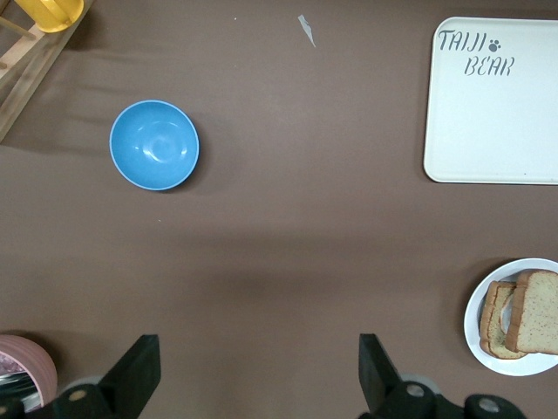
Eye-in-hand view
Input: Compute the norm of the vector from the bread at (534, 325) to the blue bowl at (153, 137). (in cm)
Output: 69.5 cm
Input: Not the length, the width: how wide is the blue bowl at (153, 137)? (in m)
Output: 0.132 m
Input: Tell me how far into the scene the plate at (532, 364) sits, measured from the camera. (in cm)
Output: 60.9 cm
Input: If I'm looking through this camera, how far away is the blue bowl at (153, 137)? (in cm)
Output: 54.2 cm
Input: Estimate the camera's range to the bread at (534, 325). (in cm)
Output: 55.4 cm
